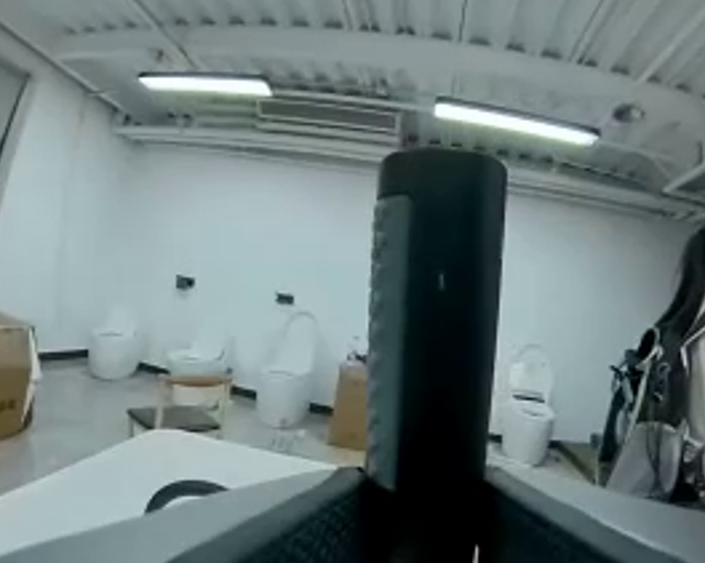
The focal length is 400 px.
What's the straight distance from the spot at 623,316 over to the spot at 86,196? Use metres. Roughly is fine. Number only.
=> 5.9
In terms of distance from the camera, does the spot at 564,334 exceed the spot at 140,4? (Y/N)
=> Y.
Please tell me the depth of the spot at 444,46 as seen from the camera. Use metres. Roughly is fine. Number only.
=> 2.4
Compute the depth of the spot at 623,316 in camera coordinates. Use metres. Roughly is fine. Number only.
=> 3.7
